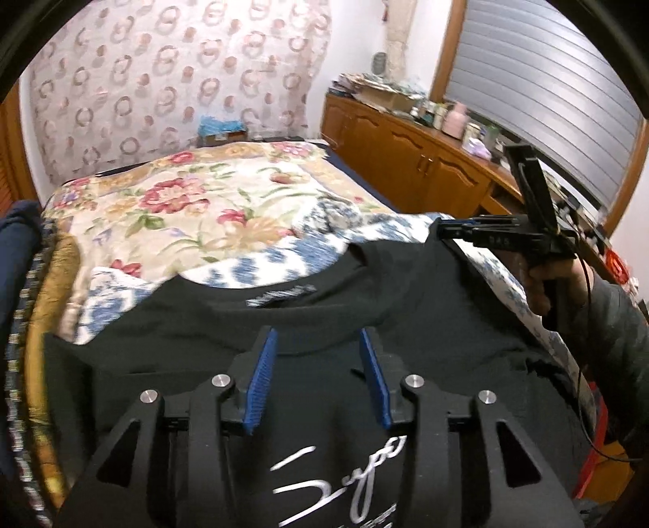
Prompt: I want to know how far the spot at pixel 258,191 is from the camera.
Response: 789 mm

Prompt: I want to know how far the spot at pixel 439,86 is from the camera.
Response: 1190 mm

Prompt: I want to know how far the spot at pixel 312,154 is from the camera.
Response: 1081 mm

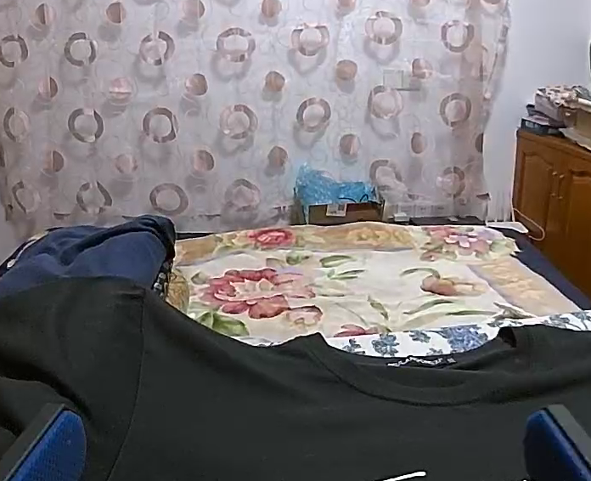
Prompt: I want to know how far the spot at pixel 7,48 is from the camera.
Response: 1783 mm

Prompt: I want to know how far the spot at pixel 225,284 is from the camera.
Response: 1174 mm

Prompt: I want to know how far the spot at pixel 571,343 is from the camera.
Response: 401 mm

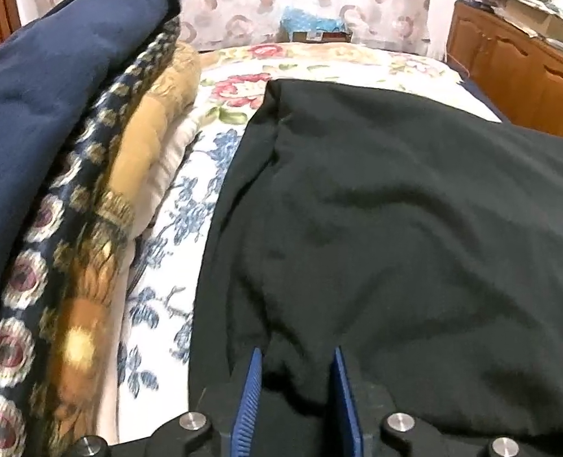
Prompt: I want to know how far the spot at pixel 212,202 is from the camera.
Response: 178 mm

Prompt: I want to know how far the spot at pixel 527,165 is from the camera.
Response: 191 mm

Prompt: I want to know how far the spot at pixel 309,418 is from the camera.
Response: 105 mm

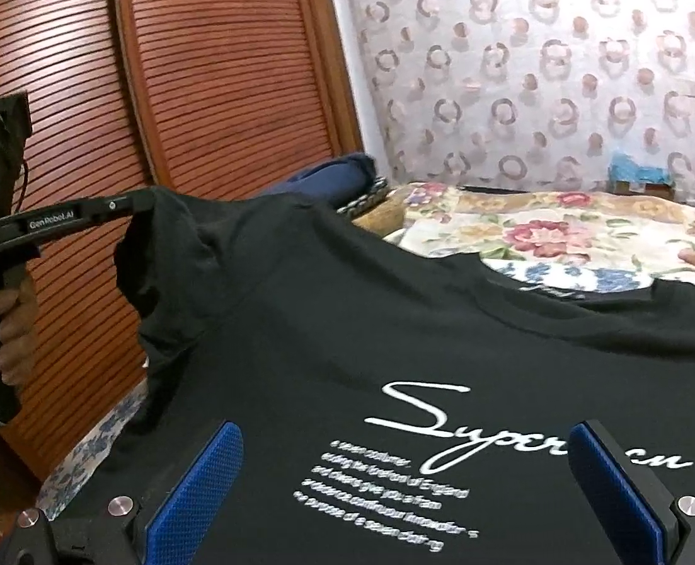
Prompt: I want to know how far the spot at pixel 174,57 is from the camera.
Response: 838 mm

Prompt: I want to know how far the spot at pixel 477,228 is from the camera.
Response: 1144 mm

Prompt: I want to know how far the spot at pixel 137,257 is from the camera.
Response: 307 mm

